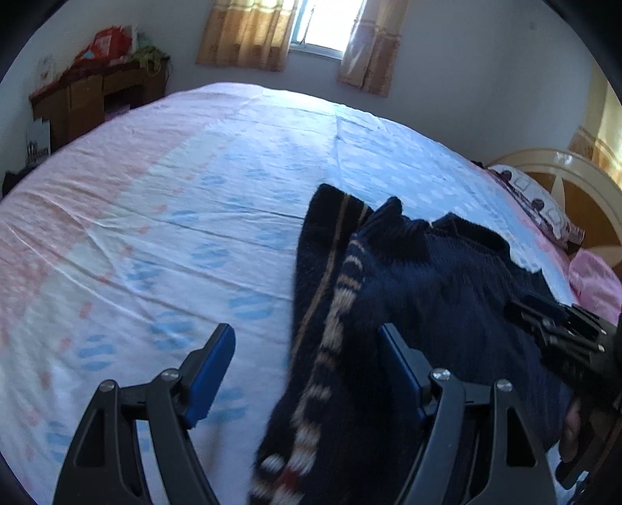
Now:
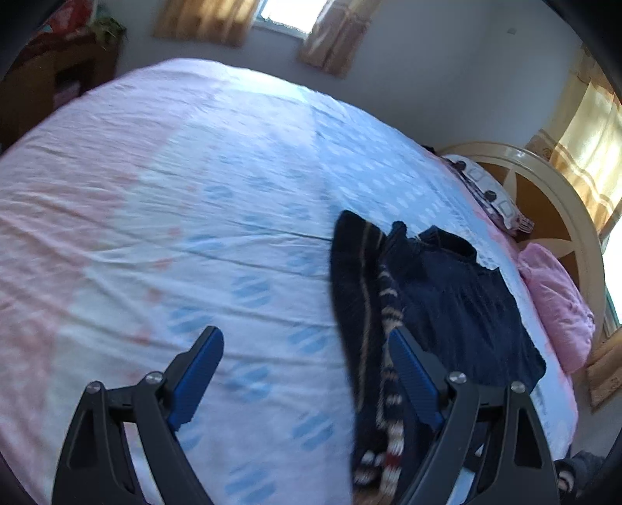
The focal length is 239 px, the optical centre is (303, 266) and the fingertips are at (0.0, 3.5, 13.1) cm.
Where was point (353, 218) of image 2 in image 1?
[330, 191]
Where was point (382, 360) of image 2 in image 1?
[322, 337]
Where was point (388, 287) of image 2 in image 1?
[350, 255]
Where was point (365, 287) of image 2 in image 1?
[333, 259]
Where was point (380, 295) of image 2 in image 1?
[342, 265]
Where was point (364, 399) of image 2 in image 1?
[288, 385]
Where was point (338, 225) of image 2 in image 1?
[313, 199]
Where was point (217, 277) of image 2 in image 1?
[183, 242]
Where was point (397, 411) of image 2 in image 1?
[314, 410]
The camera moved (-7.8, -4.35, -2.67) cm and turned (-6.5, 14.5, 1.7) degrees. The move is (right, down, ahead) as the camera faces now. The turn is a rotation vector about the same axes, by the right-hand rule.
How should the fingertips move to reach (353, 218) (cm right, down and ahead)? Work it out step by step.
Same point in image 1: (330, 191)
Lens distortion: small
Corrected for the turn = (330, 191) rotated by (6.5, -14.5, -1.7) degrees = (266, 160)
Parallax in x = 266 - 353 = -87 px
Pixels from centre = 266 - 303 = -37 px
Depth = (focal length · move right - pixels from centre · move ahead) / parallax = (239 · (-7.8) - (-37) · (-2.67)) / (-87) = (-1864.2 - 98.79) / (-87) = -1962.99 / (-87) = 22.6 cm
Right of the camera = (x - centre x) · depth / focal length = (353 - 303) · 22.6 / 239 = 4.7 cm
Down from the camera = (y - centre y) · depth / focal length = (218 - 266) · 22.6 / 239 = -4.5 cm
From the fingertips = (right, down, depth) - fingertips = (4.7, -4.5, 22.6) - (0.0, 3.5, 13.1) = (4.7, -8.0, 9.5) cm
Is that point where the fingertips would close? no
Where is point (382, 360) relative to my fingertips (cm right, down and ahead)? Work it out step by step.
Same point in image 1: (322, 337)
Lens distortion: small
Corrected for the turn = (322, 337) rotated by (6.5, -14.5, -1.7) degrees = (263, 309)
Parallax in x = 263 - 382 = -119 px
Pixels from centre = 263 - 303 = -40 px
Depth = (focal length · move right - pixels from centre · move ahead) / parallax = (239 · (-7.8) - (-40) · (-2.67)) / (-119) = (-1864.2 - 106.8) / (-119) = -1971 / (-119) = 16.6 cm
Right of the camera ≈ 6.0 cm
Down from the camera ≈ 7.2 cm
From the fingertips = (right, down, depth) - fingertips = (6.0, 7.2, 16.6) - (0.0, 3.5, 13.1) = (6.0, 3.7, 3.5) cm
Is that point where the fingertips would close? no
